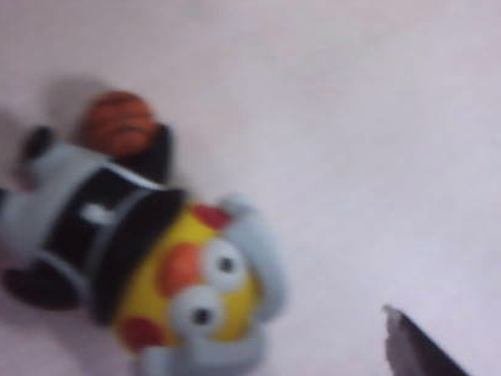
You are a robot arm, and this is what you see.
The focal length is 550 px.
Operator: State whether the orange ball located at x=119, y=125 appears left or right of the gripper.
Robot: left
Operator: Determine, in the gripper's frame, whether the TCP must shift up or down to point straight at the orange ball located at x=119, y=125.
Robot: up
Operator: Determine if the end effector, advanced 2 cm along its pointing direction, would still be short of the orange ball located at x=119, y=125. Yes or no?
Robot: yes
